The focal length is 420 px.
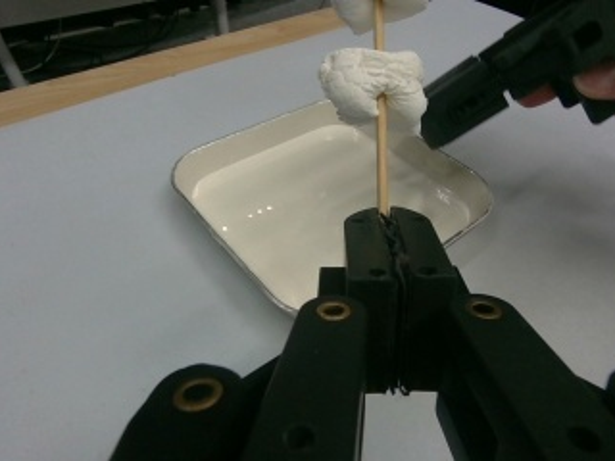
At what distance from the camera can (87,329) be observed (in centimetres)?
20.4

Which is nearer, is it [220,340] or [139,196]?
[220,340]

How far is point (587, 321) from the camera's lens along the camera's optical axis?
0.655 feet

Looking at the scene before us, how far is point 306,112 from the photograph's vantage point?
0.305 metres

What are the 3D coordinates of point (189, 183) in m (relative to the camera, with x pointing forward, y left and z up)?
(0.263, 0.072, 0.029)

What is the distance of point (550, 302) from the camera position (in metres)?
0.208

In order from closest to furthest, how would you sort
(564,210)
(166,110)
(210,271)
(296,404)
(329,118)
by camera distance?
(296,404) → (210,271) → (564,210) → (329,118) → (166,110)

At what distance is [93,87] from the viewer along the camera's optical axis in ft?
1.320

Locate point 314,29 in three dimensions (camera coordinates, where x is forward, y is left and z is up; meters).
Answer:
(0.483, -0.009, 0.232)

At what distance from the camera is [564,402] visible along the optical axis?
1.91 inches

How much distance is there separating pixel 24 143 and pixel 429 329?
12.91 inches

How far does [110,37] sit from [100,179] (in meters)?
1.866

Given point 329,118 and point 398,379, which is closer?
point 398,379

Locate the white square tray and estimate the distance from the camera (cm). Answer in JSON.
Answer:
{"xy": [321, 193], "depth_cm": 26.6}

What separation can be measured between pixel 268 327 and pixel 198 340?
0.032 meters

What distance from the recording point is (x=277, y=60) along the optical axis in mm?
398

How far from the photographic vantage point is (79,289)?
0.220 metres

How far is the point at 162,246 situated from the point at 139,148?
0.322 ft

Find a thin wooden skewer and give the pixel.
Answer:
(381, 164)
